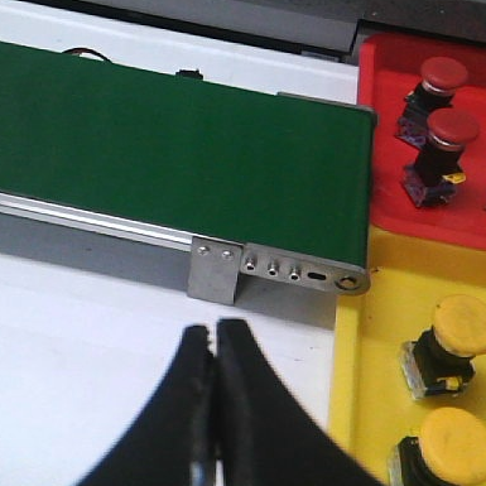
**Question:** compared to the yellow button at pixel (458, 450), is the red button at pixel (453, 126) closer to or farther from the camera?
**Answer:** farther

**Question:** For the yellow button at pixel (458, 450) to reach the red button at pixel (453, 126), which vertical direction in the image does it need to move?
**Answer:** up

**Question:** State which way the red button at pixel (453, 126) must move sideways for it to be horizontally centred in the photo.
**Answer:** left

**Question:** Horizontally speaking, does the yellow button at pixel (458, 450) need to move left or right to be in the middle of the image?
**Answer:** left

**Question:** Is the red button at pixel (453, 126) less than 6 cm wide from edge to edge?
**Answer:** yes

